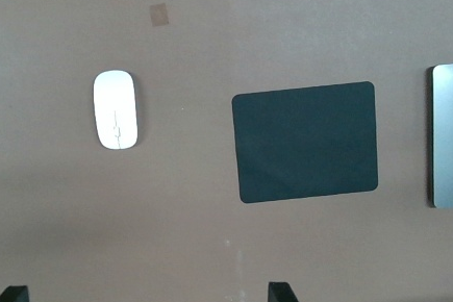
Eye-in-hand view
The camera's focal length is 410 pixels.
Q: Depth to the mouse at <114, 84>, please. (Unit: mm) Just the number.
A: 575
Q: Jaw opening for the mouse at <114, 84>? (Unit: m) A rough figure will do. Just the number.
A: 0.06
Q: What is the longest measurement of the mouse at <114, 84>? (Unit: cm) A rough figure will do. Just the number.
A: 11
